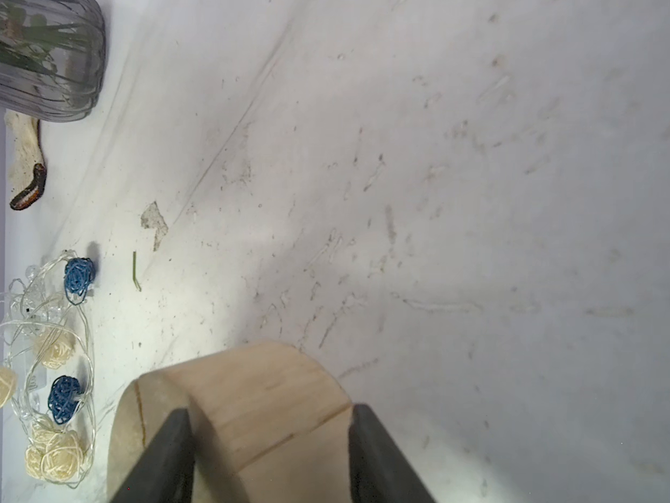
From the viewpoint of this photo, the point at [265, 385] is 11.1 centimeters away.
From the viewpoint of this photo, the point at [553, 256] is 9.5 centimeters away.
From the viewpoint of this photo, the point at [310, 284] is 13.7 centimeters away.
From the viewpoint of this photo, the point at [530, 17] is 9.5 centimeters away.
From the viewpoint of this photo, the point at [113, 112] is 24.0 centimeters away.
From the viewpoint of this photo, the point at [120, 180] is 23.4 centimeters away.
